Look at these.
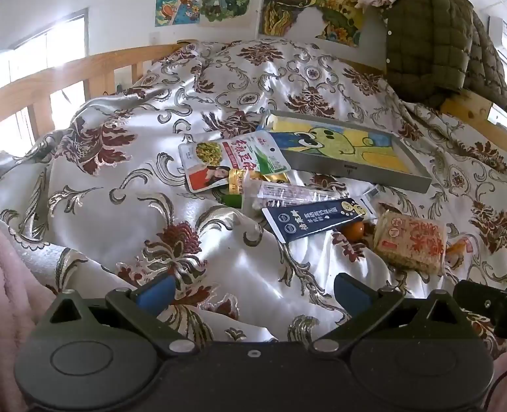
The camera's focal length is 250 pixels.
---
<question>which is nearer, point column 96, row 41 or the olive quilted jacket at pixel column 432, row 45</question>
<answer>The olive quilted jacket at pixel column 432, row 45.</answer>
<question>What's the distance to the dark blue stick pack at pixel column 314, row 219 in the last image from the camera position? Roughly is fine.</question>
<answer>Approximately 267 mm.</answer>
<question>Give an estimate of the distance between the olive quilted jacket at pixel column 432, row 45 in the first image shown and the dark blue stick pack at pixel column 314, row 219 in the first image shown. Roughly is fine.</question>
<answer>Approximately 943 mm.</answer>
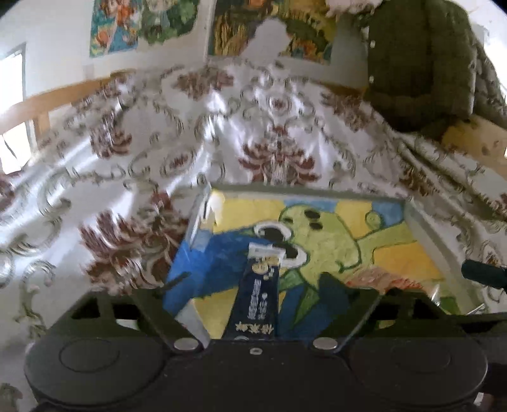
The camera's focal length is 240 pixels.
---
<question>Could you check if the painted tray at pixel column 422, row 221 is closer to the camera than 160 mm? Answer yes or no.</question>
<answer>No.</answer>
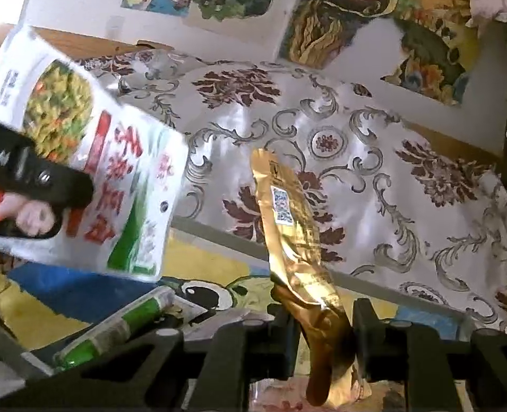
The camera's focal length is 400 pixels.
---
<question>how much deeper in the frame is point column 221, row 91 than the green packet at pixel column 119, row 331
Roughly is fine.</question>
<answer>Approximately 439 mm.</answer>
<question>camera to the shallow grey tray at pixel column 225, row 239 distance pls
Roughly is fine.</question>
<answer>Approximately 411 mm.</answer>
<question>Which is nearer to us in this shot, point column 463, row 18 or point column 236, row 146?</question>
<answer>Point column 236, row 146.</answer>
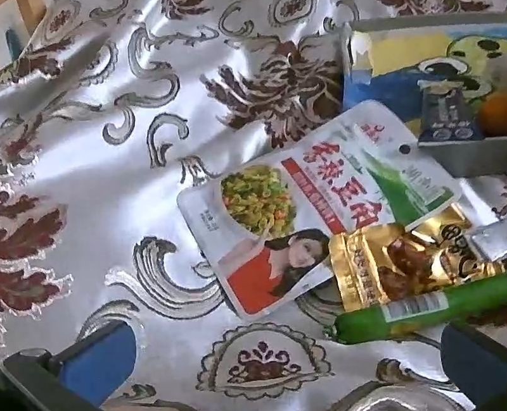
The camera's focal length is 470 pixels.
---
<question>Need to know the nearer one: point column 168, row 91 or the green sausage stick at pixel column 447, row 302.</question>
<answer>The green sausage stick at pixel column 447, row 302.</answer>
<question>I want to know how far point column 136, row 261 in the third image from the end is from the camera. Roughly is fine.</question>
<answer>Approximately 207 mm.</answer>
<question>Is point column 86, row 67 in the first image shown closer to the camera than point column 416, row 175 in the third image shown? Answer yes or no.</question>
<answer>Yes.</answer>
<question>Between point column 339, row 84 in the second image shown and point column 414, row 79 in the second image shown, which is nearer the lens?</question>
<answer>Point column 414, row 79 in the second image shown.</answer>
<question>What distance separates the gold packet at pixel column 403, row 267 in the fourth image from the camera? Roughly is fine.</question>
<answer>Approximately 254 mm.</answer>
